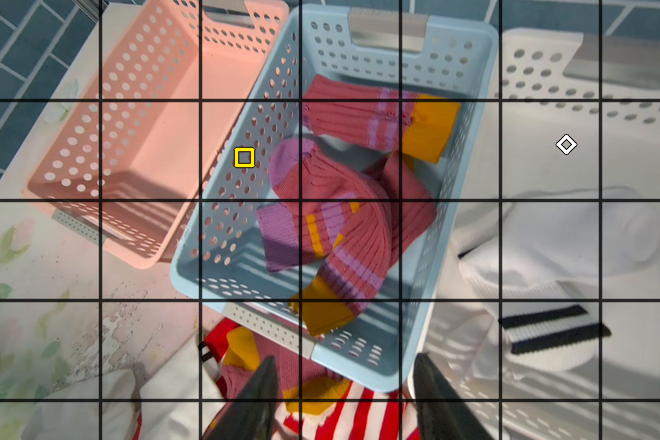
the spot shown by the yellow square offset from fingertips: 9.9 centimeters left, 1.8 centimeters up, 20.3 centimeters forward
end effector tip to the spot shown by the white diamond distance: 32.4 centimeters
